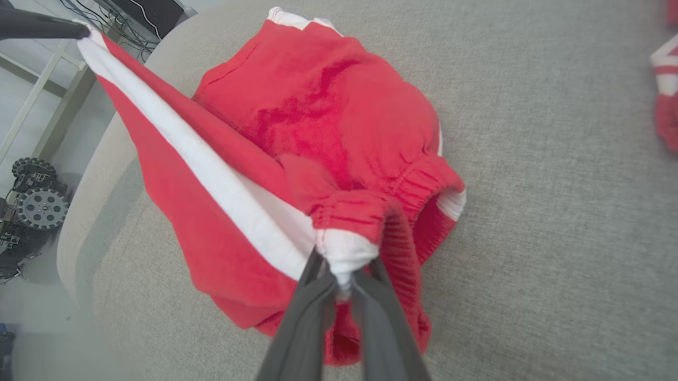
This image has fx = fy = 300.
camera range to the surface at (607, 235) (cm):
11.6
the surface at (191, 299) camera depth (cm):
24.0
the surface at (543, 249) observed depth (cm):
12.6
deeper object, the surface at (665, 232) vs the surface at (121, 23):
surface at (121, 23)
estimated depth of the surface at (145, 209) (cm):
33.3
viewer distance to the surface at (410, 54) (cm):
21.1
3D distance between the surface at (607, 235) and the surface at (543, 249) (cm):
2.3
